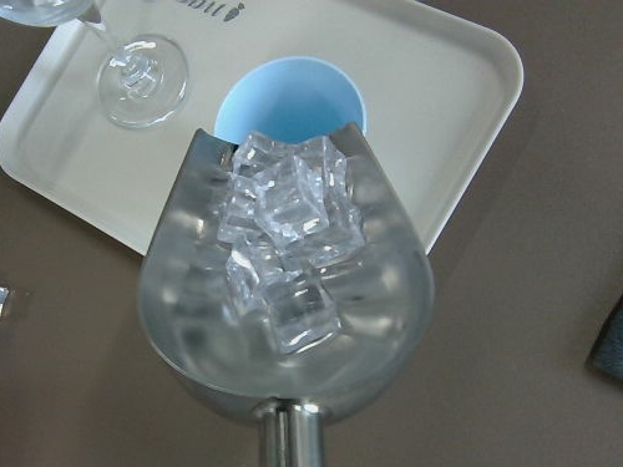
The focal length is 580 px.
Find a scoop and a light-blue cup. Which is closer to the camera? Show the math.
Scoop: at (222, 354), depth ≈ 14.7 cm
Light-blue cup: at (293, 99), depth ≈ 30.3 cm
Depths: 14.7 < 30.3
Closer to the camera: scoop
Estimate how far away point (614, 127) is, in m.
0.327
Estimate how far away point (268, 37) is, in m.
0.387
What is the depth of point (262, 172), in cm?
17.2
